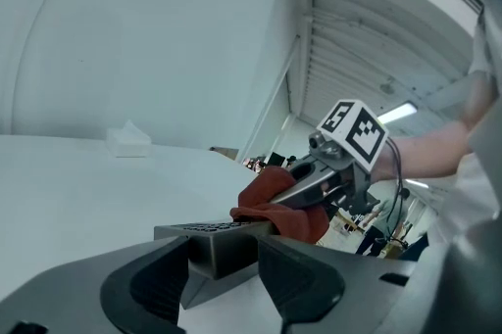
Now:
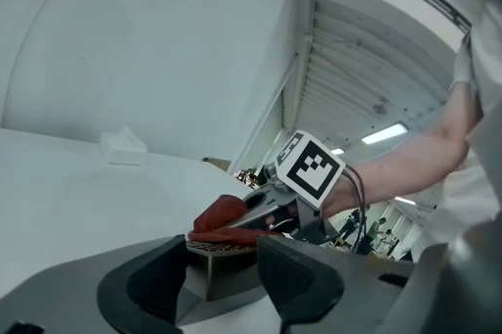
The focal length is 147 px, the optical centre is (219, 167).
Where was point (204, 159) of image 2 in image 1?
[211, 148]
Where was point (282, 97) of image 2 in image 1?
[287, 81]
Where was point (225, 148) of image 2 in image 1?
[231, 136]
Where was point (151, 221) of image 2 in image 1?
[157, 207]
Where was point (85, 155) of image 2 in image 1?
[93, 151]
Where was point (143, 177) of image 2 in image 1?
[149, 168]
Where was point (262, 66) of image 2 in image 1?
[262, 50]
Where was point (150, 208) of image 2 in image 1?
[156, 195]
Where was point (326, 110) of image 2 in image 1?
[332, 92]
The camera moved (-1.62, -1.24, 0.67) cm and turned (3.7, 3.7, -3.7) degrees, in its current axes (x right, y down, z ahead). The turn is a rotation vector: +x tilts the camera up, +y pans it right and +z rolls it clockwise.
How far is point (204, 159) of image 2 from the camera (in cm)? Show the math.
Match in image 1: (211, 148)
Lens distortion: small
With the camera's turn undone = (211, 148) rotated by (-3.7, -3.7, 3.7) degrees = (202, 157)
Parallax in x = 202 - 204 = -2 px, too small to triangulate
Depth ≈ 115.0 cm
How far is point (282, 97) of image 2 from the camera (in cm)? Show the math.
Match in image 1: (287, 81)
Lens distortion: too large to triangulate
Depth ≈ 295.4 cm
